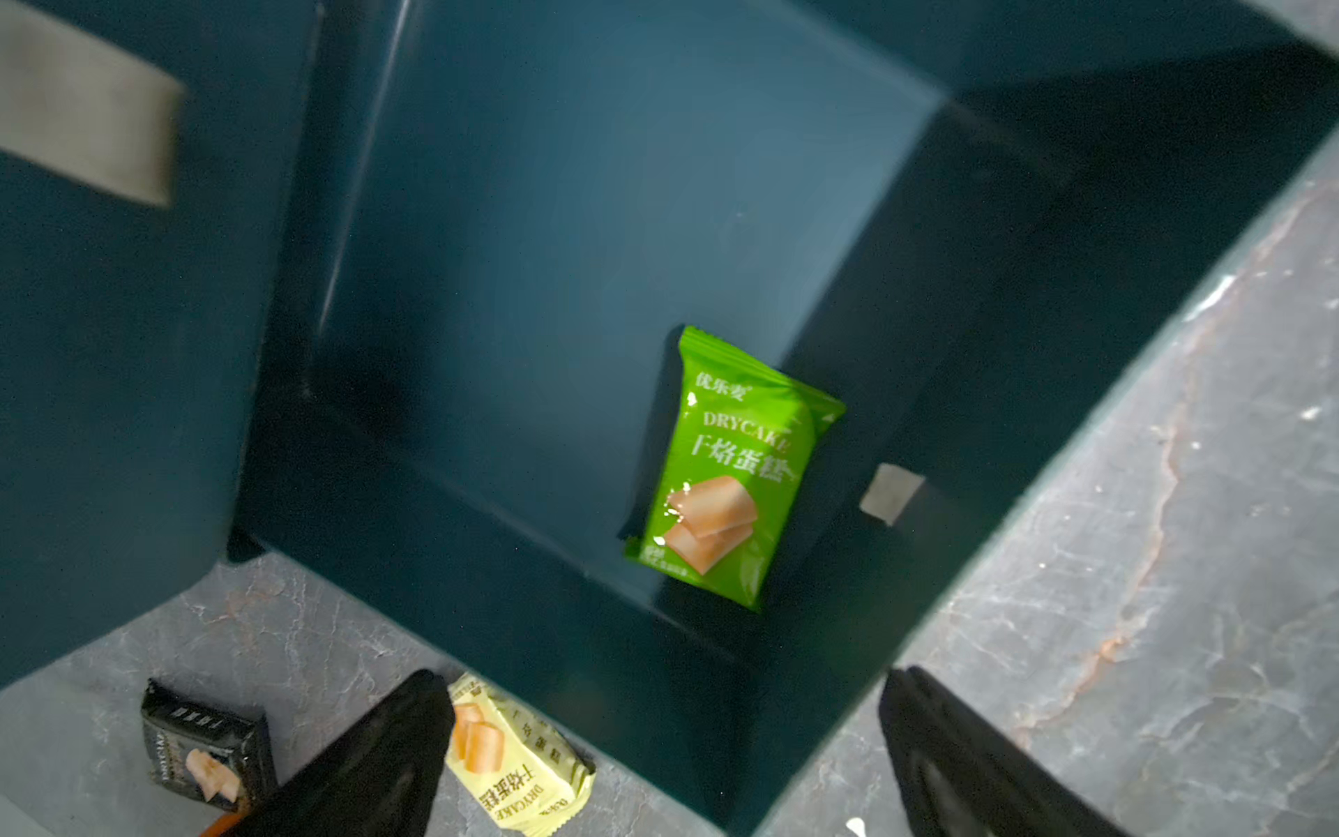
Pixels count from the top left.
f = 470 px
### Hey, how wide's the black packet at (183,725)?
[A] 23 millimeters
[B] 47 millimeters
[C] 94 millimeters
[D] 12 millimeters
[B]

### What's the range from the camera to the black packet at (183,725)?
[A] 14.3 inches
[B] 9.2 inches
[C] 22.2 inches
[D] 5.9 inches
[B]

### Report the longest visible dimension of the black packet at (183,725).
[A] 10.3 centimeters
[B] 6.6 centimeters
[B]

